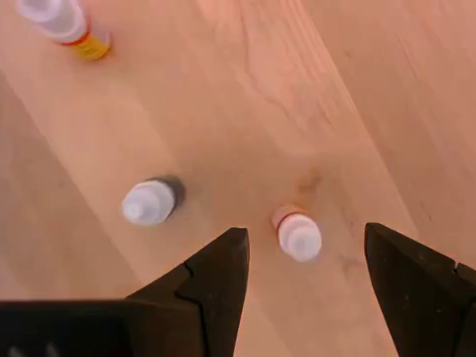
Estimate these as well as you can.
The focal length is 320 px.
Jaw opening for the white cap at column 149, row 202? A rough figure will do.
Roughly 2cm.
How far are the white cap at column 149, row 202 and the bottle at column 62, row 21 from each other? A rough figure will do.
Roughly 7cm.
